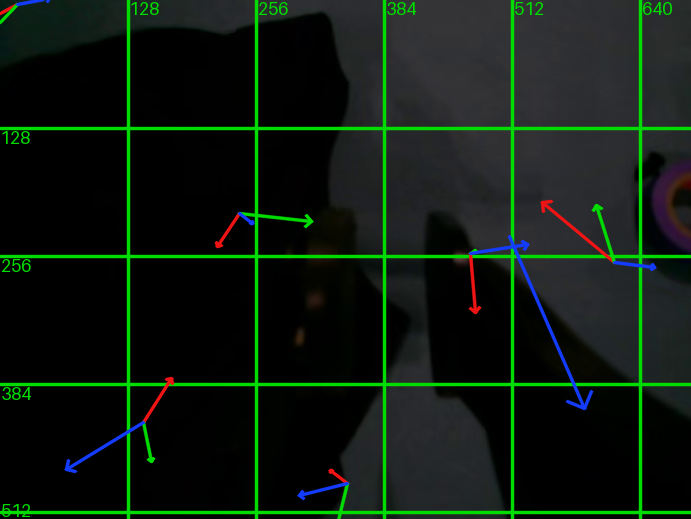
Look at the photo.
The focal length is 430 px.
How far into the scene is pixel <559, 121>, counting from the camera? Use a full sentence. Seen from the camera, pixel <559, 121> lies at a depth of 0.222 metres.
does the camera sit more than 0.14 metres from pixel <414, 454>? Yes
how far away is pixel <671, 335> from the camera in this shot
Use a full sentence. The camera is separated from pixel <671, 335> by 0.193 metres.
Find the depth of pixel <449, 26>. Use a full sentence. The scene depth at pixel <449, 26> is 0.241 metres.
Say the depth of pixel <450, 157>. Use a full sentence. Pixel <450, 157> lies at roughly 0.222 metres from the camera.
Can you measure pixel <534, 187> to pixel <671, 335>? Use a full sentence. From pixel <534, 187> to pixel <671, 335> it is 0.099 metres.
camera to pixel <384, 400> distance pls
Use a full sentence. In this image, the depth of pixel <384, 400> is roughly 0.198 metres.
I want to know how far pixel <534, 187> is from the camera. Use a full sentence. The camera sees pixel <534, 187> at a depth of 0.215 metres.
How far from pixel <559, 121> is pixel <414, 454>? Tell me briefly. Straight-line distance, pixel <414, 454> to pixel <559, 121>: 0.187 metres.
